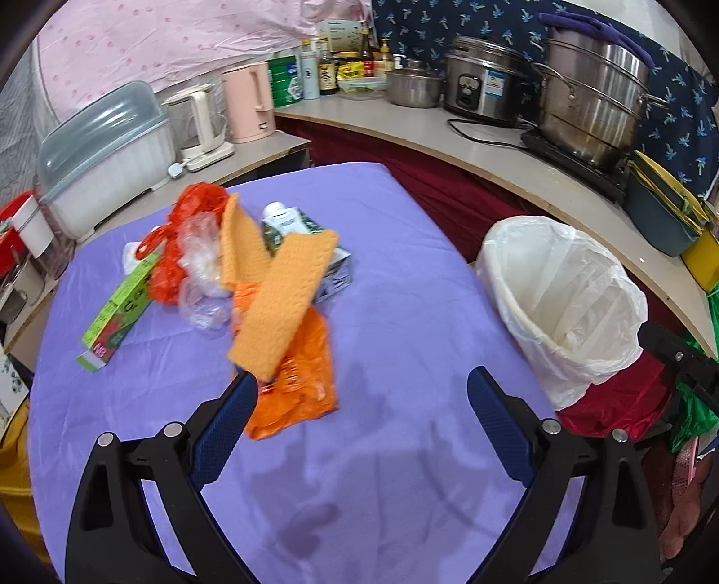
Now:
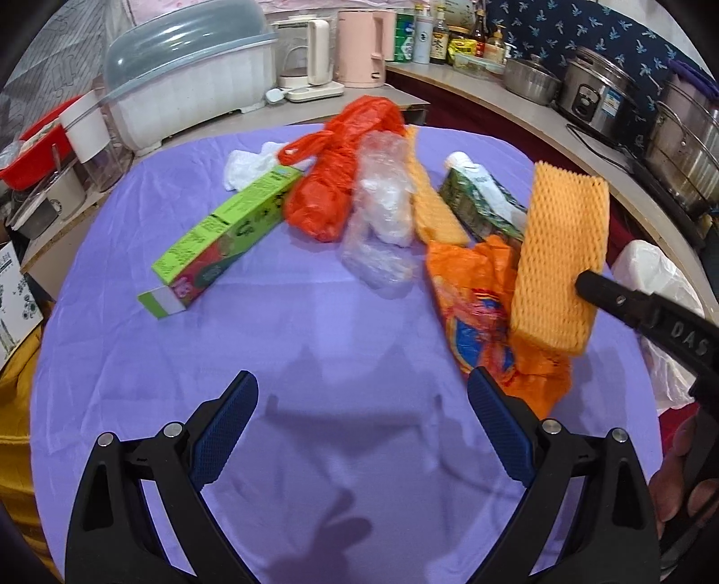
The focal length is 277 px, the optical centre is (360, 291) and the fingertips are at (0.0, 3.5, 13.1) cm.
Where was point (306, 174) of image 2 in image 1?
[160, 259]
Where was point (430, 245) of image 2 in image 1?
[236, 289]
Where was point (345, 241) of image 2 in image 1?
[180, 304]
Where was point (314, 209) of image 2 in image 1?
[159, 287]
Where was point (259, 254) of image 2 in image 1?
[143, 320]
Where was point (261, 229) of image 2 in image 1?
[142, 303]
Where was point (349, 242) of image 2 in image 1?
[181, 305]
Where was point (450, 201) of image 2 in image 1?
[270, 246]
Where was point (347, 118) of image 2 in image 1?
[179, 207]
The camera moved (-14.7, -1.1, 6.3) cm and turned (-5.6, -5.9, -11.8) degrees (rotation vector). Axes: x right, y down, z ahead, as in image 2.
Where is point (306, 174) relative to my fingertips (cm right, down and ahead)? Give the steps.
In image 1: (160, 259)
Lens distortion: too large to triangulate
Depth by eye ≈ 21.2 cm
Right of the camera ≈ -4.5 cm
Down from the camera ≈ -9.7 cm
From the fingertips = (right, down, depth) - fingertips = (-4.5, -9.7, 21.2) - (0.0, 3.5, 13.1) = (-4.5, -13.2, 8.1) cm
Would the fingertips close on that exact spot? no
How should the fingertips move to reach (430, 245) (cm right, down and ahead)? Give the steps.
In image 1: (236, 289)
Lens distortion: too large to triangulate
Depth by eye ≈ 20.4 cm
Right of the camera ≈ 5.3 cm
Down from the camera ≈ -3.5 cm
From the fingertips = (right, down, depth) - fingertips = (5.3, -3.5, 20.4) - (0.0, 3.5, 13.1) = (5.3, -7.0, 7.3) cm
Would the fingertips close on that exact spot? no
